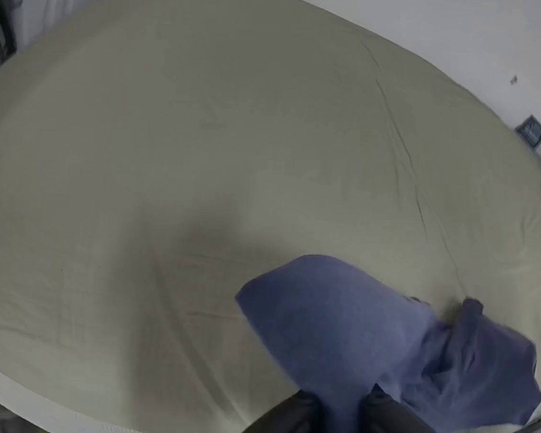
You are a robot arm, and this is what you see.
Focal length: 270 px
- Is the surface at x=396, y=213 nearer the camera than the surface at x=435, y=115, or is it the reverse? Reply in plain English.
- Of the surface at x=396, y=213 and the surface at x=435, y=115, the one in front from the camera's view is the surface at x=396, y=213.
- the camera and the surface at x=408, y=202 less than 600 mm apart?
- Yep
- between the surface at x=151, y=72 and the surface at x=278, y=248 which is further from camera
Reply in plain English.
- Ranking the surface at x=151, y=72 and the surface at x=278, y=248 by depth, the farther comes out as the surface at x=151, y=72.
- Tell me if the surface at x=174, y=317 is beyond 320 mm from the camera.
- Nope
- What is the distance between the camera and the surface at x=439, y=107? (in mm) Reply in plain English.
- Relative to the camera, the surface at x=439, y=107 sits at a depth of 578 mm.
